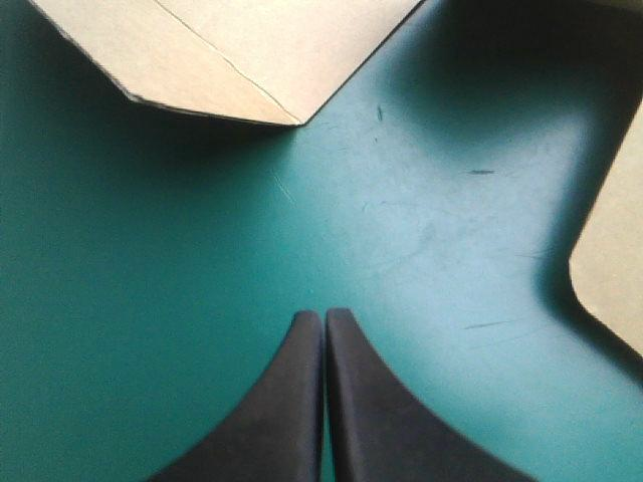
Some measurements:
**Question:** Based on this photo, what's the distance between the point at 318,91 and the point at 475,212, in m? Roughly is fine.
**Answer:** ~0.08m

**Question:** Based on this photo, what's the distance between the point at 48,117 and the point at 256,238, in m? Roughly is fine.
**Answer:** ~0.12m

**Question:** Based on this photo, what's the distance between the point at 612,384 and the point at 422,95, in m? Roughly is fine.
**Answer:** ~0.13m

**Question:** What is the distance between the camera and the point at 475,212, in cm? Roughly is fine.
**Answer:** 20cm.

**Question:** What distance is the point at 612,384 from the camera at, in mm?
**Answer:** 177mm or so.

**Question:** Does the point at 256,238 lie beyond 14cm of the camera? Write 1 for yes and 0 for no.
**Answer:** 1

